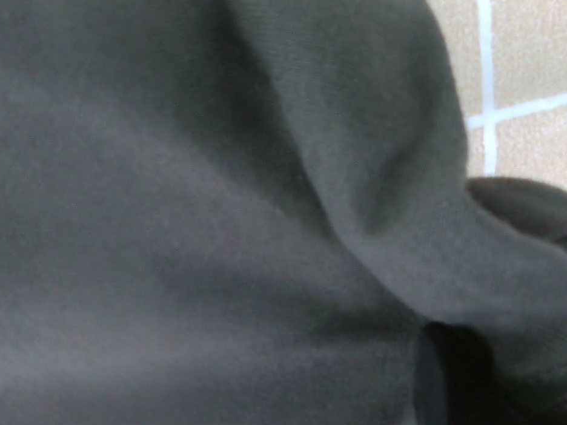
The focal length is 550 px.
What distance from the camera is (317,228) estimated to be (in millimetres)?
118

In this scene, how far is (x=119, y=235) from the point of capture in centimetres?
12.0

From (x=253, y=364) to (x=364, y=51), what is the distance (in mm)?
73

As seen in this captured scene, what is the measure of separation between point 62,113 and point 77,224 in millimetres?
24

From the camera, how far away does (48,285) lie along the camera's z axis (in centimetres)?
12.1

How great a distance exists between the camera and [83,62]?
0.350 ft

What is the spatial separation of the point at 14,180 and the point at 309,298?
0.069 meters

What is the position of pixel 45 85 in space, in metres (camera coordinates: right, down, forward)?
(-0.046, -0.025, 0.107)

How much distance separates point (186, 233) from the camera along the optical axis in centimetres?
11.9

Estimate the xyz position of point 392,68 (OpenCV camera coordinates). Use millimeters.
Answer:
(20, -27, 103)

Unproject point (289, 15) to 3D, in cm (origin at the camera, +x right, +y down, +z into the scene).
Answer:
(0.1, -3.6, 10.1)

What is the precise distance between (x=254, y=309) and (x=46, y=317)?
0.154ft

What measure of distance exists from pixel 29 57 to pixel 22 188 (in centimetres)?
2.8

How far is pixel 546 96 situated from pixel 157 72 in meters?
0.088

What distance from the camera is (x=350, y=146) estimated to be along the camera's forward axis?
0.101 m

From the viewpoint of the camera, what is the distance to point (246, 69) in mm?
110

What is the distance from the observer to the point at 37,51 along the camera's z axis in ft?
0.347

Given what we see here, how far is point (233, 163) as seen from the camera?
113 mm
